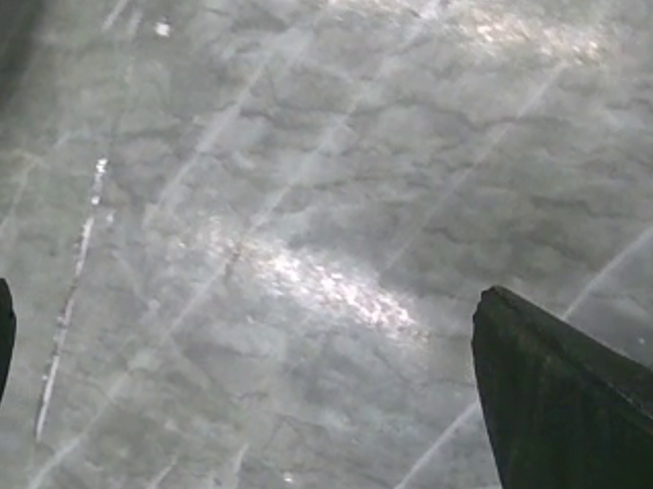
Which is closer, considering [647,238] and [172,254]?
[647,238]

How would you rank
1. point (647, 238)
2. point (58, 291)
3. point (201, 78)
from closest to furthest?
point (647, 238) → point (201, 78) → point (58, 291)

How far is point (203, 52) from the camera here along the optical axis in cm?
23.2

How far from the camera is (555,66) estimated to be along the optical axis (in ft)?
0.620

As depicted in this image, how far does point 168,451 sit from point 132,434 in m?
0.015

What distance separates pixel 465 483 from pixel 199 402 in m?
0.082

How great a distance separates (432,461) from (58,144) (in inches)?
6.06

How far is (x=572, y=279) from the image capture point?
191 millimetres

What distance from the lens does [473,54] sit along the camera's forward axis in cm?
19.7

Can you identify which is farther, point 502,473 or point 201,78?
point 201,78

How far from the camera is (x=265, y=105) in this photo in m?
0.224

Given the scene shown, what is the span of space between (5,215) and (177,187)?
76 mm

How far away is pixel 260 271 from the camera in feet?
0.751

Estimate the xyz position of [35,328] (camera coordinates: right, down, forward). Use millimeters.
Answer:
(-100, 29, 271)

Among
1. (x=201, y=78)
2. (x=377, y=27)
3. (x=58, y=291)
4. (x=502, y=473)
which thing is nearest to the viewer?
(x=502, y=473)

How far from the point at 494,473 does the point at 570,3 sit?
0.114 meters

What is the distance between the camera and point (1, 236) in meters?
0.276

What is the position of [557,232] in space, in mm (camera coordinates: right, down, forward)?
(53, -3, 192)

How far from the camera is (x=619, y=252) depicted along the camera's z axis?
0.612 feet

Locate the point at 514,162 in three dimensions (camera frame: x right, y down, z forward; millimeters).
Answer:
(45, -20, 195)

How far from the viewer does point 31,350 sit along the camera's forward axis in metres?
0.273

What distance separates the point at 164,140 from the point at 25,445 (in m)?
0.122

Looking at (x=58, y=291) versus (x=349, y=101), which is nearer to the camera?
(x=349, y=101)
